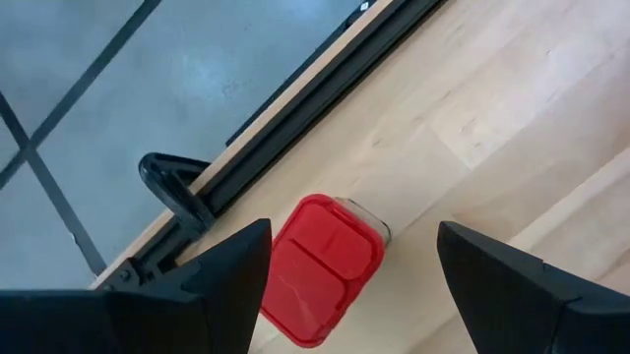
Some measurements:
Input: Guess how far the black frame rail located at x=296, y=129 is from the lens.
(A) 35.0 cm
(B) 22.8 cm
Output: B
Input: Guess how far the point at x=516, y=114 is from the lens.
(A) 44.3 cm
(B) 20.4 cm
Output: B
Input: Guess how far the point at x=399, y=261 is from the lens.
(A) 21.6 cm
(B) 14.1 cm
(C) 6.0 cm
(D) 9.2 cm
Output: A
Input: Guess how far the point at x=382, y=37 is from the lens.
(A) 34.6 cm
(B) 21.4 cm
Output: B
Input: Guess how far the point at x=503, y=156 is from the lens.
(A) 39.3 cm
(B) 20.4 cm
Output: B
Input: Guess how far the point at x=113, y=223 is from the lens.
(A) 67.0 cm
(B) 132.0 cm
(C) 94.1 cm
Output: B
